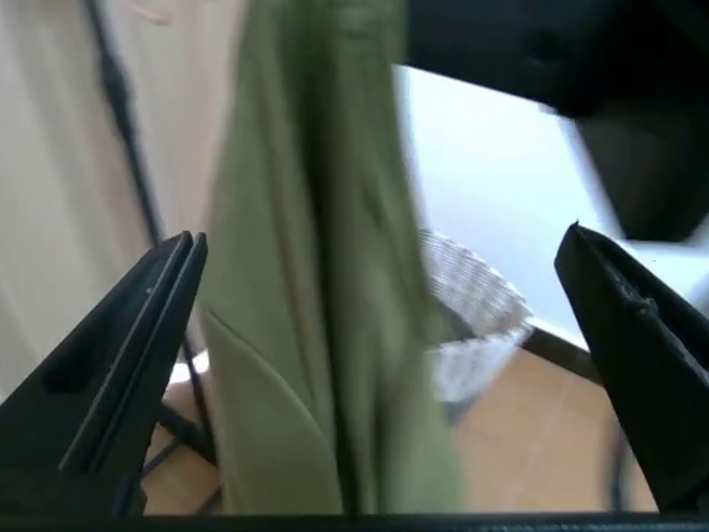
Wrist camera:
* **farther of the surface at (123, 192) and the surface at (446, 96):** The surface at (446, 96)
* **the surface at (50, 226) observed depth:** 2.7 ft
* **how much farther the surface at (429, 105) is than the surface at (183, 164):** 0.9 ft
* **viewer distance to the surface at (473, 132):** 4.0 ft
